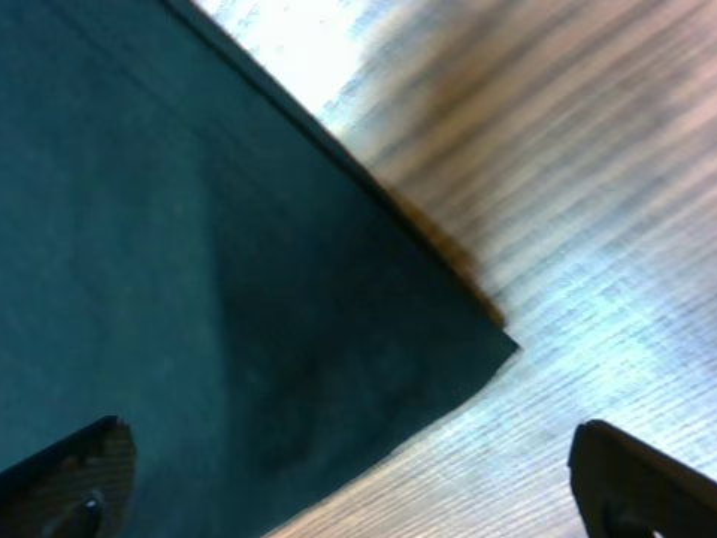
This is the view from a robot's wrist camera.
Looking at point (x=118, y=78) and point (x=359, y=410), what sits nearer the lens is point (x=118, y=78).
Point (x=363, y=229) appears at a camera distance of 0.128 m.
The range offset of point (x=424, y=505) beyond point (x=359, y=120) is 0.052 m.
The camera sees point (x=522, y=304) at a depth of 0.133 m.
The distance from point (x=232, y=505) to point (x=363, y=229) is 0.121 m.
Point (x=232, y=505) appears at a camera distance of 0.179 m.
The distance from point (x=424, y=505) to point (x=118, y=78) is 0.163 m.
